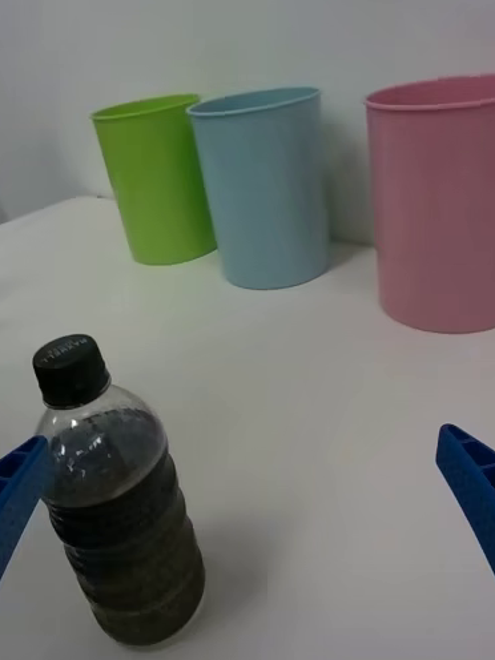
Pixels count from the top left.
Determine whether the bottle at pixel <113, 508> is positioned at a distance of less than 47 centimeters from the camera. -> yes
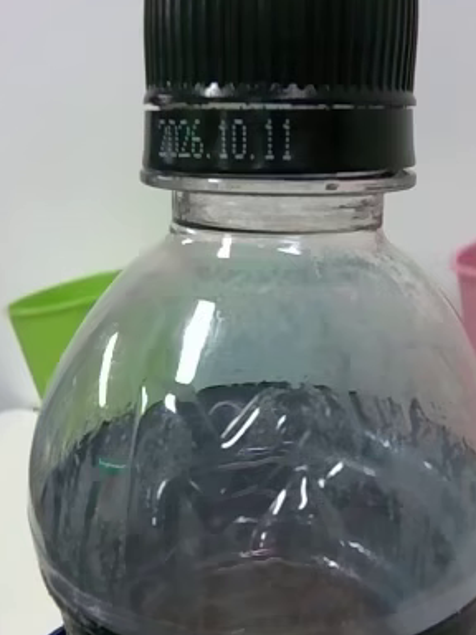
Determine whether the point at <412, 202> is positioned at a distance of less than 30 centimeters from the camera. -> no
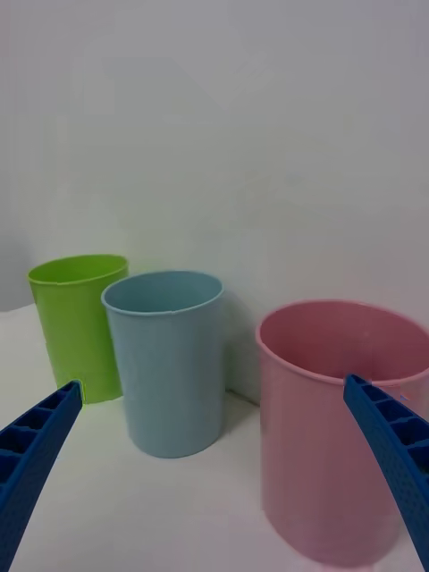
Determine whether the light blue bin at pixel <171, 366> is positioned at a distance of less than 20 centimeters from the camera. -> no
